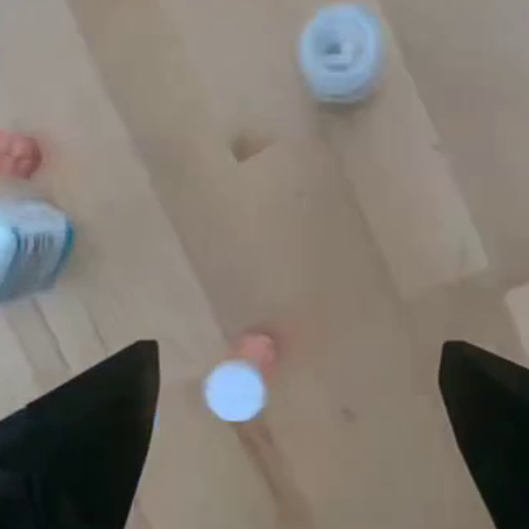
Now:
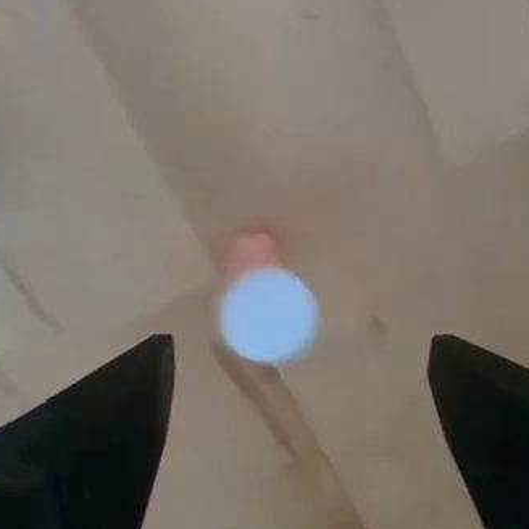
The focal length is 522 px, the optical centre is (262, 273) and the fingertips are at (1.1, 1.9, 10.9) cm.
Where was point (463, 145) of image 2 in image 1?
[413, 286]
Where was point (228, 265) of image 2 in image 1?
[238, 354]
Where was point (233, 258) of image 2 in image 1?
[242, 350]
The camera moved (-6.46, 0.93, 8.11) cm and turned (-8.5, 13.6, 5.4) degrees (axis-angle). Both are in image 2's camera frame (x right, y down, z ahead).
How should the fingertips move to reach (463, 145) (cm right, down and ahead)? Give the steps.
In image 1: (413, 286)
Lens distortion: small
With the camera's turn undone = (413, 286) rotated by (8.5, -13.6, -5.4) degrees = (283, 201)
Shift in x = 283 − 463 = -180 px
Pixels from centre = 283 − 262 = 21 px
Depth = (focal length × move right − pixels from centre × move ahead) / shift = (522 × (-6.46) − 21 × 8.11) / (-180) = (-3372.12 − 170.31) / (-180) = -3542.43 / (-180) = 19.7 cm
Right of the camera = (x − centre x) × depth / focal length = (463 − 262) × 19.7 / 522 = 7.6 cm
Down from the camera = (y − centre y) × depth / focal length = (145 − 273) × 19.7 / 522 = -4.8 cm
Offset = (right, down, depth) − fingertips = (7.6, -4.8, 19.7) − (1.1, 1.9, 10.9) = (6.5, -6.7, 8.8) cm
If I closed now, would that point be between the fingertips? no
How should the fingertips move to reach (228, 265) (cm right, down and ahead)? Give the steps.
In image 1: (238, 354)
Lens distortion: small
With the camera's turn undone = (238, 354) rotated by (8.5, -13.6, -5.4) degrees = (116, 285)
Shift in x = 116 − 228 = -112 px
Pixels from centre = 116 − 262 = -146 px
Depth = (focal length × move right − pixels from centre × move ahead) / shift = (522 × (-6.46) − (-146) × 8.11) / (-112) = (-3372.12 − (-1184.06)) / (-112) = -2188.06 / (-112) = 19.5 cm
Right of the camera = (x − centre x) × depth / focal length = (228 − 262) × 19.5 / 522 = -1.3 cm
Down from the camera = (y − centre y) × depth / focal length = (265 − 273) × 19.5 / 522 = -0.3 cm
Offset = (right, down, depth) − fingertips = (-1.3, -0.3, 19.5) − (1.1, 1.9, 10.9) = (-2.4, -2.2, 8.6) cm
If I closed now, would that point be between the fingertips? no
